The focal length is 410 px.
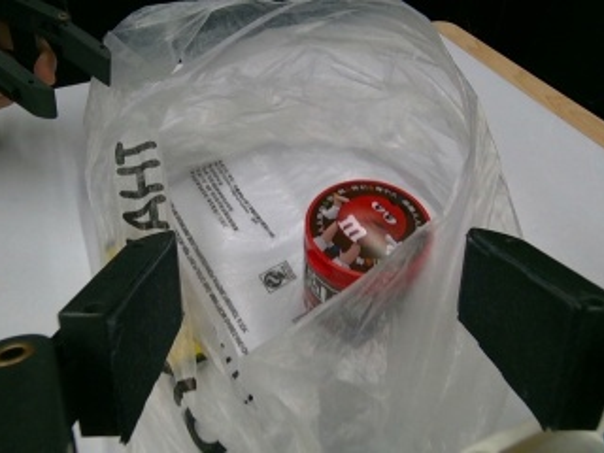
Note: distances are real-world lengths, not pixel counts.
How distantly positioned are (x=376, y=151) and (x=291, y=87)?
85 millimetres

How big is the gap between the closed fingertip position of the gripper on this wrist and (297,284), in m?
0.159

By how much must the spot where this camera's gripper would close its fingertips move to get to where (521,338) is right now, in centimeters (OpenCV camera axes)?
(3.7, 1.3, -3.3)

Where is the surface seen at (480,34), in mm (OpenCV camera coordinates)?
(583, -627, 1360)

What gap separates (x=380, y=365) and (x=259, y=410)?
0.059 metres

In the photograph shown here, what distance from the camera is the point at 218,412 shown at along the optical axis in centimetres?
18.7

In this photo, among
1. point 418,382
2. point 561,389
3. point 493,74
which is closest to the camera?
point 561,389

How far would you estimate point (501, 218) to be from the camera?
20.2 centimetres

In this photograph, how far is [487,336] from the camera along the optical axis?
90 millimetres

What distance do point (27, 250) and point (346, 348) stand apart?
240mm

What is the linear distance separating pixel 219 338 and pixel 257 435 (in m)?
0.074

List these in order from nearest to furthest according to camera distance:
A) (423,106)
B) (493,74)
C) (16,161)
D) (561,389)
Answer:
(561,389) → (423,106) → (16,161) → (493,74)

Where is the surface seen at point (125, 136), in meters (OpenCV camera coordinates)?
(-0.114, -0.058, 0.260)

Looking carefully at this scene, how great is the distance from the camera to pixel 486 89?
0.417 meters

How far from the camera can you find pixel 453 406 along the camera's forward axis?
0.161 meters

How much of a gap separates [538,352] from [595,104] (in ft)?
5.497

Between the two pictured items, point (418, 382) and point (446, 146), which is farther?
point (446, 146)

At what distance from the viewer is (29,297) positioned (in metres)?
0.259

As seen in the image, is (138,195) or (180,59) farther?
(180,59)

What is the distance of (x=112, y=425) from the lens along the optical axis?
6.4 centimetres

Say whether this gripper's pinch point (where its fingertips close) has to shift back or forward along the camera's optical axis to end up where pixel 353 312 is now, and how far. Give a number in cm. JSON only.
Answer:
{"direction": "forward", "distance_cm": 7.2}

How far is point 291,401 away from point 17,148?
12.98 inches

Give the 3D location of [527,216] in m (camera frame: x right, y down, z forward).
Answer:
(0.169, -0.008, 0.313)

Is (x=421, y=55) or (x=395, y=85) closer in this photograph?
(x=421, y=55)

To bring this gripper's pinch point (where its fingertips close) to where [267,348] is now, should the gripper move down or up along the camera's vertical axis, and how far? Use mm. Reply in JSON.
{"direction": "down", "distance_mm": 46}

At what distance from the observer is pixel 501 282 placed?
0.084 m

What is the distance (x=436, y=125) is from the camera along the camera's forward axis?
0.287m
